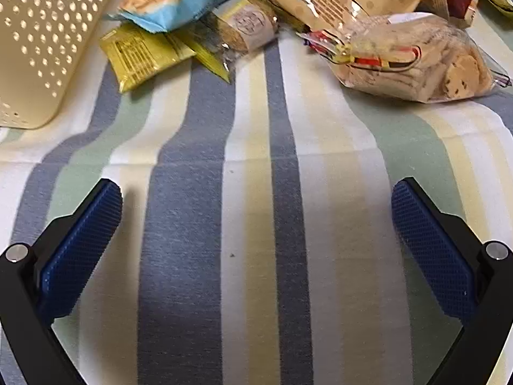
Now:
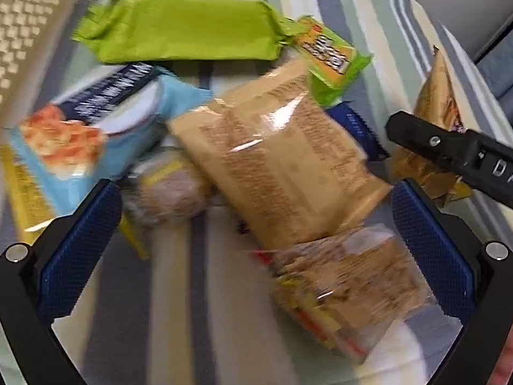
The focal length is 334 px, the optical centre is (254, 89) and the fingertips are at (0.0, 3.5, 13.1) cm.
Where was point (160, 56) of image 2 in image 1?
out of view
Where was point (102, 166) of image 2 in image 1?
[185, 4]
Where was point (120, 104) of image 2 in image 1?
out of view
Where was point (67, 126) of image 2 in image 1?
out of view
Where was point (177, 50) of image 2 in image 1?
out of view
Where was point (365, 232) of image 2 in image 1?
[407, 11]
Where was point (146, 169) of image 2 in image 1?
[221, 9]
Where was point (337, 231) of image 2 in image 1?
[381, 15]
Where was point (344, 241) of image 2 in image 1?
[388, 17]
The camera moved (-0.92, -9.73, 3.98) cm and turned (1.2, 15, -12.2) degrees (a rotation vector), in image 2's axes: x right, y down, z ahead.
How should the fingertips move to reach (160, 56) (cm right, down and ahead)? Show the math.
Match in image 1: out of view, so can't triangulate
Estimated depth ≈ 18.6 cm
Right of the camera ≈ -5.4 cm
Down from the camera ≈ -1.9 cm
Offset = (right, down, depth) − fingertips = (-5.4, -1.9, 18.6) − (0.0, 3.5, 13.1) = (-5.4, -5.4, 5.5) cm
Between the fingers? no
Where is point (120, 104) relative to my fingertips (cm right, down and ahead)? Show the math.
Match in image 1: out of view, so can't triangulate
Estimated depth ≈ 15.8 cm
Right of the camera ≈ -6.7 cm
Down from the camera ≈ 0.7 cm
Offset = (right, down, depth) − fingertips = (-6.7, 0.7, 15.8) − (0.0, 3.5, 13.1) = (-6.7, -2.8, 2.7) cm
Between the fingers? no
